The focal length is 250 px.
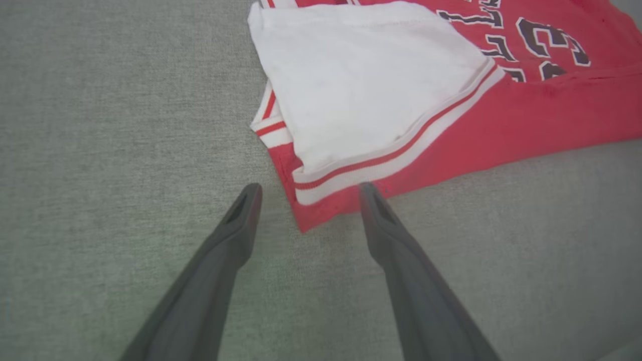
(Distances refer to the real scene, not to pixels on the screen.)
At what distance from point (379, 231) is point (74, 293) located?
0.14 m

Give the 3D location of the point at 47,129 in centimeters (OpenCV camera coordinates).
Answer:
(-14.5, -2.3, 12.3)

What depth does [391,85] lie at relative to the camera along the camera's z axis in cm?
15.2

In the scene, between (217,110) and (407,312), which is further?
(217,110)

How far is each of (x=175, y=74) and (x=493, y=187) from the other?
0.696 ft

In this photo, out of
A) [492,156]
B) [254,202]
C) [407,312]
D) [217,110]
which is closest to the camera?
[407,312]

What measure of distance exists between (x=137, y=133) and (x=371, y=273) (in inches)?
5.80

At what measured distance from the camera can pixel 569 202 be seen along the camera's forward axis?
0.17m

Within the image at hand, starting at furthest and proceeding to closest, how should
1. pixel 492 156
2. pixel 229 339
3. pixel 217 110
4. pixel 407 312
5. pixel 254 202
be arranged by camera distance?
pixel 492 156 > pixel 217 110 > pixel 229 339 > pixel 254 202 > pixel 407 312

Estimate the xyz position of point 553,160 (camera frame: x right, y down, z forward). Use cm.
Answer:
(17.3, -0.9, 17.5)

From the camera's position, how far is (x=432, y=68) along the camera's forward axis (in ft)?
0.52

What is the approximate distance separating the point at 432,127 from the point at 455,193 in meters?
0.04

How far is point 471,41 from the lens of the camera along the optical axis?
0.615 feet

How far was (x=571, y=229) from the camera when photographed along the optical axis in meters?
0.17

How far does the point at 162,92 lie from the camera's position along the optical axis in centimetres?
13.8

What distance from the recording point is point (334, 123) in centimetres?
14.0

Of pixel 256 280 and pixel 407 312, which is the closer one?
pixel 407 312

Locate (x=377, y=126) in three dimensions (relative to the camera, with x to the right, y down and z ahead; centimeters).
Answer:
(3.3, -2.7, 14.4)

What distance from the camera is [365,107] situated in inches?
5.75

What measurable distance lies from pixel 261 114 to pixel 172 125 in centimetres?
4.8

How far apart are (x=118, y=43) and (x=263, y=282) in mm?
165

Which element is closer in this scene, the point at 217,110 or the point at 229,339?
the point at 229,339

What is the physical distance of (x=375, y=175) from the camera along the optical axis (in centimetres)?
13.6
